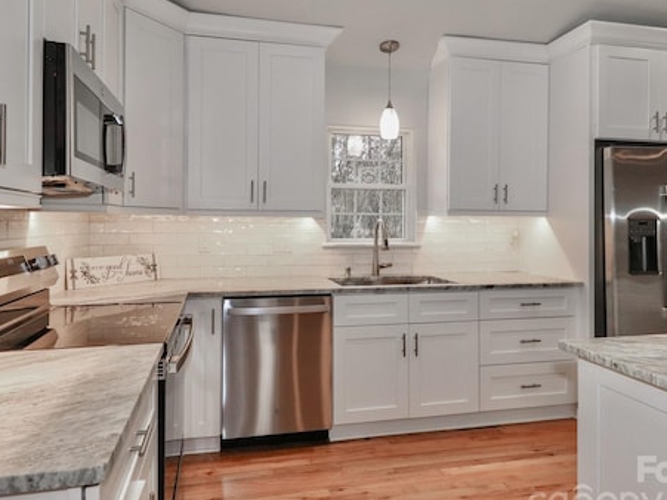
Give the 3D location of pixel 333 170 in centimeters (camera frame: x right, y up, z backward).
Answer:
(0, 61, -347)

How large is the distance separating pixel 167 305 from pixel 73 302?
18.1 inches

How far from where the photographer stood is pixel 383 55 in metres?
3.27

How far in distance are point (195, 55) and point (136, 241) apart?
4.13ft

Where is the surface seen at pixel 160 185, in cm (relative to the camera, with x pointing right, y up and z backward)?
(-97, 36, -252)

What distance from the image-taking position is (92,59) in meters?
1.72

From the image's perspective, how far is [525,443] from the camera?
2.84m

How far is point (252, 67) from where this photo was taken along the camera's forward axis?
110 inches

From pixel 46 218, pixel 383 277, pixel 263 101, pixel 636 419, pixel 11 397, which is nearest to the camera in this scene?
pixel 11 397

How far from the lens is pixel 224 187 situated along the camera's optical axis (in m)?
2.80

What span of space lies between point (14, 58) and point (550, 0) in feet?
9.62

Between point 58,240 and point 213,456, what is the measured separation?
1465 mm

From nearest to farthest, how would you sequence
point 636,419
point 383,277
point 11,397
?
point 11,397 → point 636,419 → point 383,277

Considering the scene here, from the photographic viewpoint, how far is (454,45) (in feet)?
10.1

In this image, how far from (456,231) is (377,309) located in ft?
3.84

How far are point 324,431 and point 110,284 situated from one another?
1562 millimetres

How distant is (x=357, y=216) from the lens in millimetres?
3518

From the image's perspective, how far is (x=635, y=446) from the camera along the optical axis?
1.37m

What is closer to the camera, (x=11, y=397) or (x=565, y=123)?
(x=11, y=397)

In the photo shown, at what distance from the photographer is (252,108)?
9.23ft

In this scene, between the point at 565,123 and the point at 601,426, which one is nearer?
the point at 601,426

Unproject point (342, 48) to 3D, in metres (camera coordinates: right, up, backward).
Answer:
(0.06, 1.43, -3.16)

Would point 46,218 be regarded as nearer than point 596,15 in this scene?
Yes
